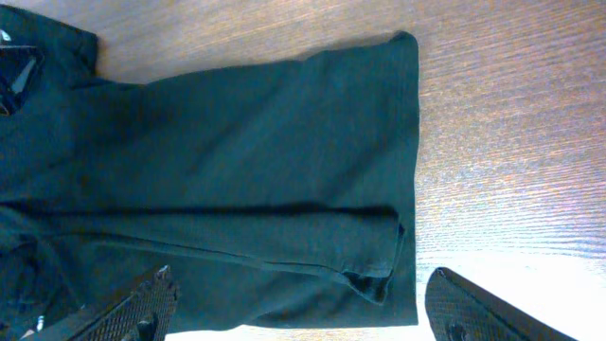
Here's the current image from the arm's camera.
Along the viewing direction, how far away is the black T-shirt at column 225, row 173, in inches?
13

How far sideways must you move the gripper to be aligned with the black T-shirt at column 225, row 173, in inches? Count right as positive.
-3

